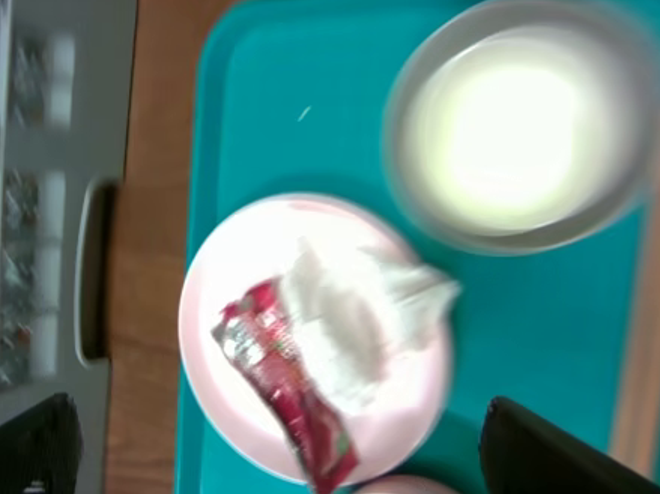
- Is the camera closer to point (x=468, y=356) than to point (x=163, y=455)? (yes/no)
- Yes
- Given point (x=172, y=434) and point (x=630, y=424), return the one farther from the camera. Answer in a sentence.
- Depth comparison of point (x=172, y=434) and point (x=630, y=424): the farther is point (x=172, y=434).
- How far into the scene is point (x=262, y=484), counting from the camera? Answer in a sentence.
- The distance between the lens and point (x=262, y=484) is 35.6 cm.
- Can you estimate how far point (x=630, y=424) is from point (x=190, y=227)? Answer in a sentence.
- Point (x=190, y=227) and point (x=630, y=424) sit about 28.9 cm from each other.
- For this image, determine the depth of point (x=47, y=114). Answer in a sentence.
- Measured from the camera, point (x=47, y=114) is 32.0 cm away.
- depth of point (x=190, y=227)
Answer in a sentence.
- The picture puts point (x=190, y=227) at a depth of 35.0 cm.
